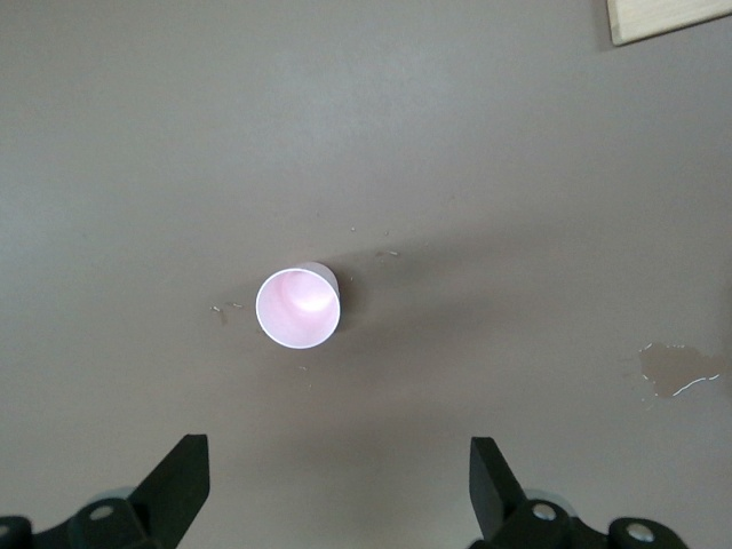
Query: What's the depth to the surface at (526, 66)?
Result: 0.423 meters.
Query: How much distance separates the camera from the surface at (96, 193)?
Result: 0.461 meters.
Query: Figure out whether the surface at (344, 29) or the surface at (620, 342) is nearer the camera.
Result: The surface at (344, 29).
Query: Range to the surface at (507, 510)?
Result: 0.112 meters.
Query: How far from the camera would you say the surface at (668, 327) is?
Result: 0.484 meters.
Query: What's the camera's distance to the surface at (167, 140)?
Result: 0.447 meters.
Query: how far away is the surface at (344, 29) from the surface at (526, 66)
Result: 0.178 meters.
